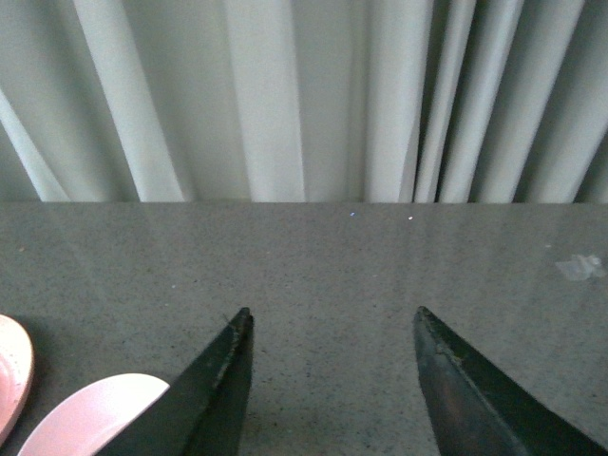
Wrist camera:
Measured from the camera, the spot at pixel column 474, row 313 is 0.41 m away.
Measured from the camera, the spot at pixel column 385, row 105 is 0.49 m away.
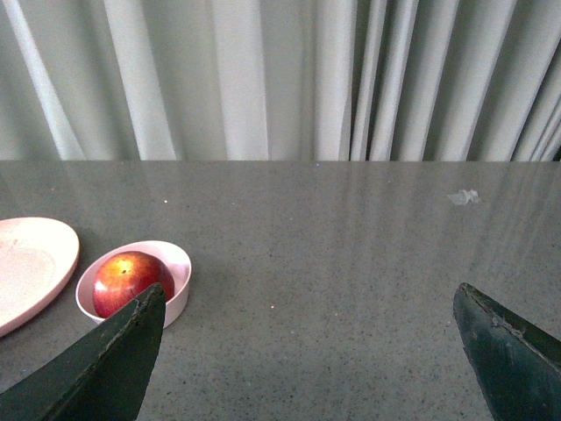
Measured from the camera, the spot at pixel column 356, row 310 is 0.39 m away.
Measured from the camera, the spot at pixel column 486, row 262 is 0.46 m away.
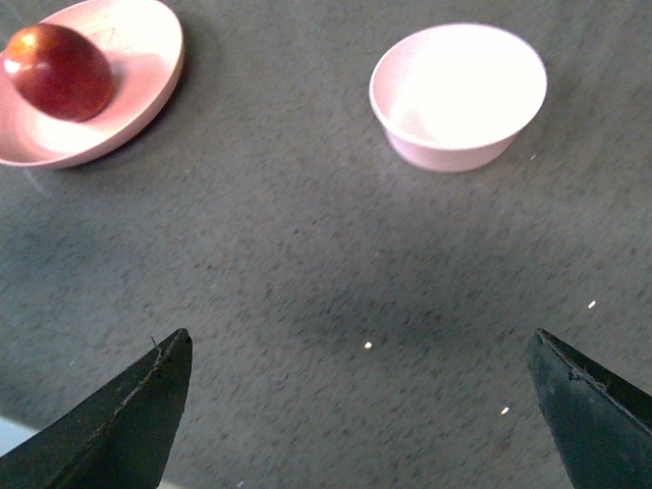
Measured from the camera, the spot at pixel column 451, row 275 is 0.27 m away.
Measured from the camera, the spot at pixel column 3, row 313 is 0.31 m away.
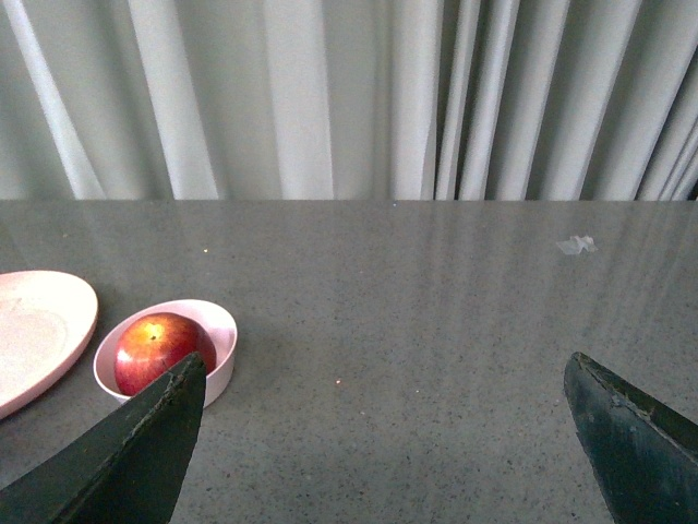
Measured from the camera, the spot at pixel column 361, row 123 is 0.67 m away.
Measured from the camera, the spot at pixel column 362, row 481 is 0.32 m away.
